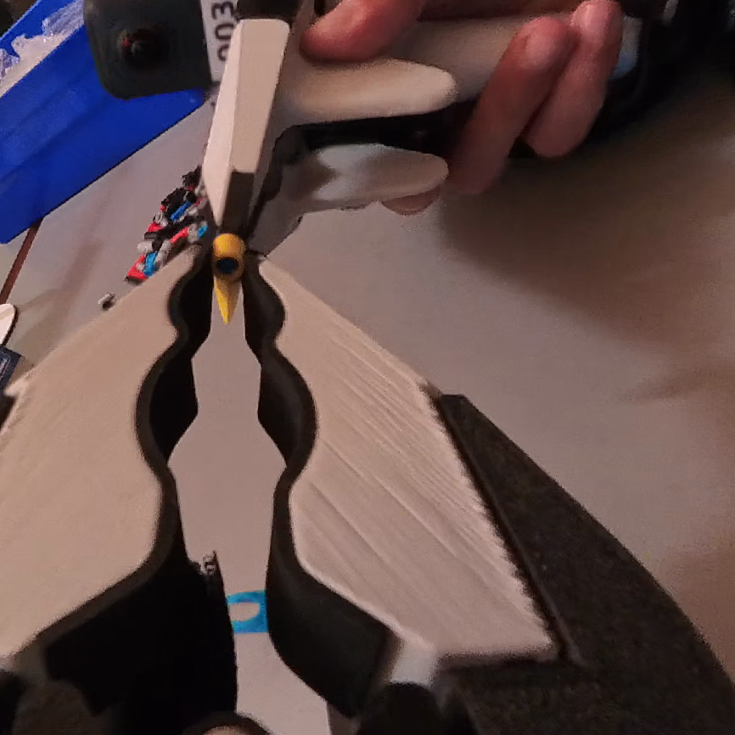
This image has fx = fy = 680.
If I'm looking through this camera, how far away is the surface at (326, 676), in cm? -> The range from the camera to the surface at (326, 676) is 7.7 cm.
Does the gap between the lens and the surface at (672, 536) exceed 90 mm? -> yes
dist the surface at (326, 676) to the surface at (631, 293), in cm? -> A string stretched from the surface at (326, 676) to the surface at (631, 293) would measure 18.3 cm.
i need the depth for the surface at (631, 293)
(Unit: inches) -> Measured from the camera, the surface at (631, 293) is 9.1 in away.
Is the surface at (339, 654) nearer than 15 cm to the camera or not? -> yes
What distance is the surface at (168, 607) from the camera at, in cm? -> In this image, the depth of the surface at (168, 607) is roughly 7.2 cm.
